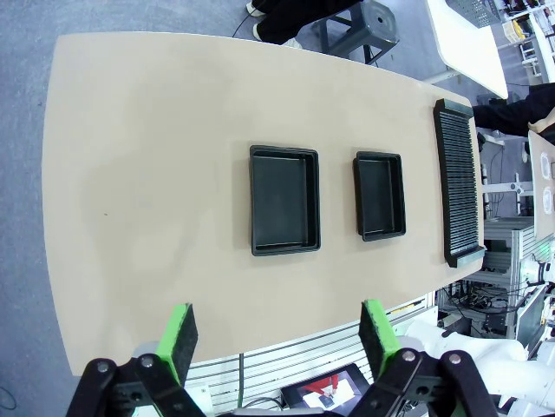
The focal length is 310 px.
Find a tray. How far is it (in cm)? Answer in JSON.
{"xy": [378, 175], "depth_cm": 69.3}
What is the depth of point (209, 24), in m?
1.37
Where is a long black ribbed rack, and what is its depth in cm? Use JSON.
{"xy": [463, 249], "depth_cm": 82.1}
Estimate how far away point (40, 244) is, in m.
1.03
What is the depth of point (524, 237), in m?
1.50
